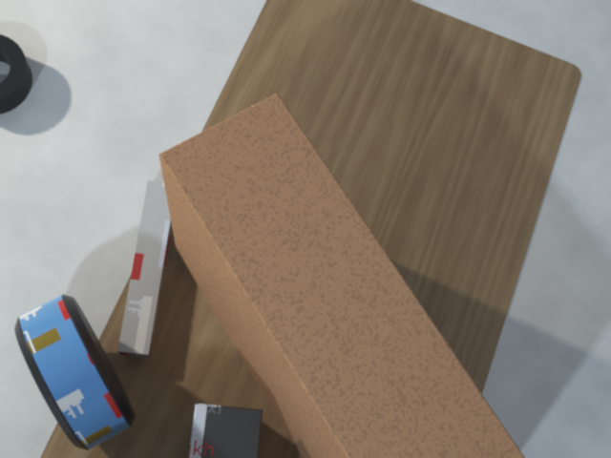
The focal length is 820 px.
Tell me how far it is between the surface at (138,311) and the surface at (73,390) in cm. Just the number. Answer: 9.3
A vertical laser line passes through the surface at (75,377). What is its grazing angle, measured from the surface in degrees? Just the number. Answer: 73
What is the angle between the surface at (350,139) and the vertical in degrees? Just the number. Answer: 90
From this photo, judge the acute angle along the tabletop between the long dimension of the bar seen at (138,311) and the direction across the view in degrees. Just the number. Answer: 84
